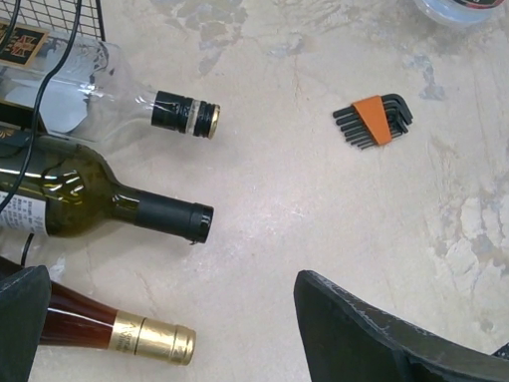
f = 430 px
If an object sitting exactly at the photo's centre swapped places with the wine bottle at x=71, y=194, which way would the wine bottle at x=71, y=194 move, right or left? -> Right
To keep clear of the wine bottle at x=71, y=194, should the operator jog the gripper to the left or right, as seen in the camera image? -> Right
